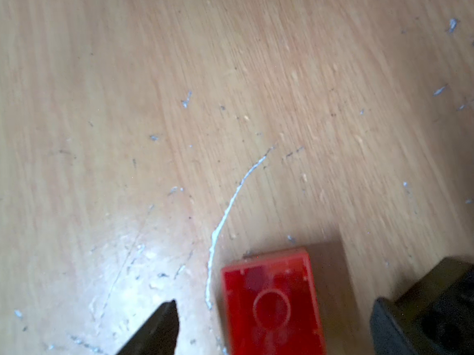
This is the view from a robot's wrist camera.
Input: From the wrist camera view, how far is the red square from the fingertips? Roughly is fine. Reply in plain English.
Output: My estimate: 4 millimetres.
